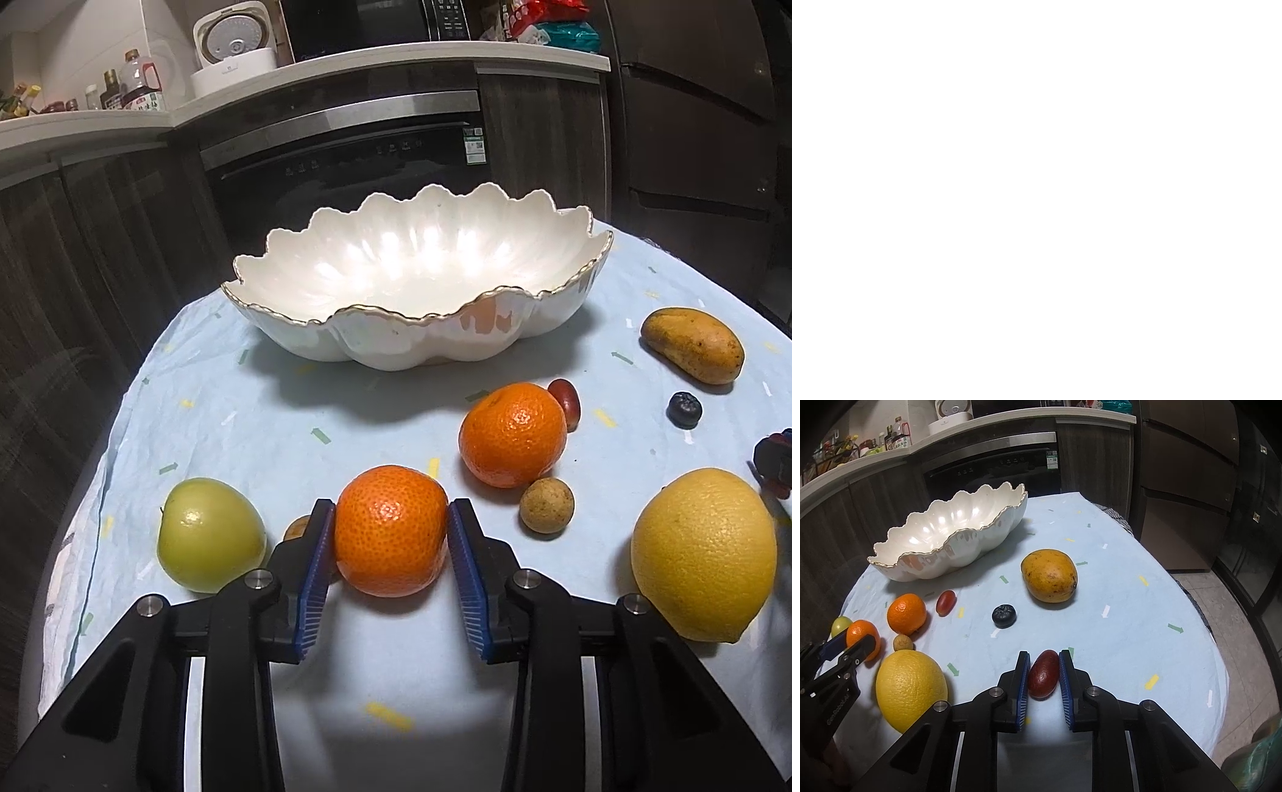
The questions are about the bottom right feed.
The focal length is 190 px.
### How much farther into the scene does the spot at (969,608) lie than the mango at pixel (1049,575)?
Roughly 3.0 cm farther from the camera.

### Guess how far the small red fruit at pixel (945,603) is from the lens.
The camera is 17.5 cm from the small red fruit at pixel (945,603).

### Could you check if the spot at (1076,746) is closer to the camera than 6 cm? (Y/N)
N

